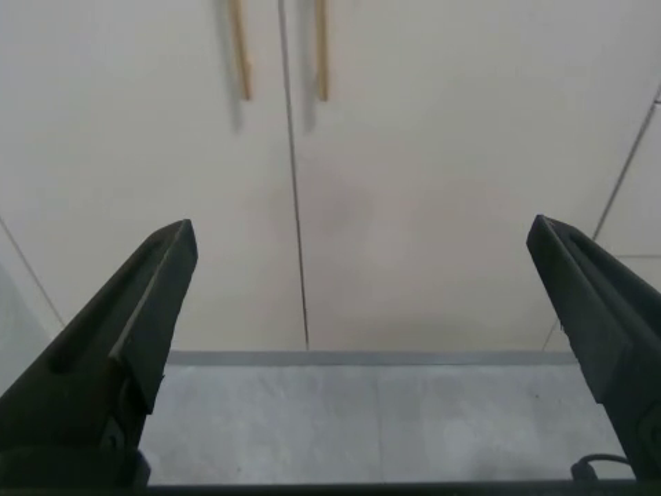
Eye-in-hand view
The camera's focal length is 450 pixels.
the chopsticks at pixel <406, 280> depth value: chopsticks not found
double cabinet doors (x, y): <306, 166>
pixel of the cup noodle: not visible
